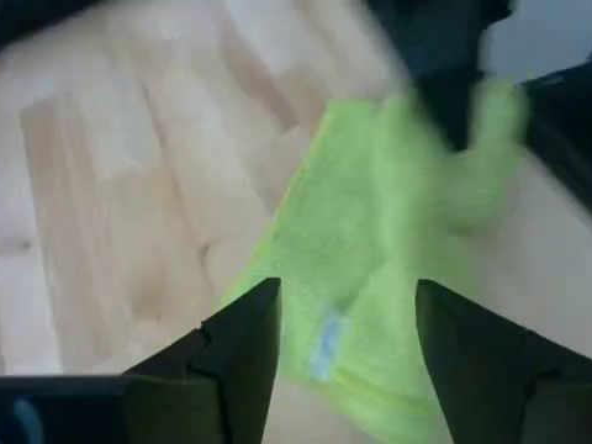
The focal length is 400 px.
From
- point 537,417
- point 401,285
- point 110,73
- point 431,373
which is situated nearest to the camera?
point 537,417

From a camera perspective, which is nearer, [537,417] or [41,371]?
[537,417]

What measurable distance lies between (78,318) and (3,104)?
0.197 metres

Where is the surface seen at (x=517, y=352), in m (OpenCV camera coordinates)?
(0.037, 0.022, 0.064)

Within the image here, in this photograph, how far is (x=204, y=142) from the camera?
24.9cm

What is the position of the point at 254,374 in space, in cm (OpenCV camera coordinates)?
(-0.8, 2.9, 7.7)

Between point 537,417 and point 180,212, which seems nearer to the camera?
point 537,417

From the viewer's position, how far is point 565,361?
6.0cm

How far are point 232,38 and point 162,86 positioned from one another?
0.062 meters

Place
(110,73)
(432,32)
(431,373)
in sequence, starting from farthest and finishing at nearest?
(110,73)
(432,32)
(431,373)

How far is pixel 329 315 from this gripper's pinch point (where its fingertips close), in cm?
8.2

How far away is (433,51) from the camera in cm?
15.2

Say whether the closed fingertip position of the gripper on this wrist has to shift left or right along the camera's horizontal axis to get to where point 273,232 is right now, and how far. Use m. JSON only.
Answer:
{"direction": "left", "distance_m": 0.027}

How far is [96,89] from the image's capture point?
294mm

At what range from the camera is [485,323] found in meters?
0.075

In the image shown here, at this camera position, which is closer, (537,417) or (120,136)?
(537,417)

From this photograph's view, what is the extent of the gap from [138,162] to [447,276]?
0.193 meters

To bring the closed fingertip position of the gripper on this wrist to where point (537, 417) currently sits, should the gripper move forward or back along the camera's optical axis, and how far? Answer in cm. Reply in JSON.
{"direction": "back", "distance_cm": 5.3}

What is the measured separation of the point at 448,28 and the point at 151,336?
0.619ft

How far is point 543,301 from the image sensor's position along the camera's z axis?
0.167m

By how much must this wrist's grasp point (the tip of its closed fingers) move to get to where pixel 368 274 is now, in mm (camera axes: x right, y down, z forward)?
(20, 5, 83)

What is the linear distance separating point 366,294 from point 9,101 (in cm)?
30.0

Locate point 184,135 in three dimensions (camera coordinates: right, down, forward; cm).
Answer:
(-7.0, -5.5, 25.6)

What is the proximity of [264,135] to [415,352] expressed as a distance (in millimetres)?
148

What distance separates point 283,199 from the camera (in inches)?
8.60

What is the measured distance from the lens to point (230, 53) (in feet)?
0.932

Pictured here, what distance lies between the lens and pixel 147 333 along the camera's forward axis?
199 millimetres
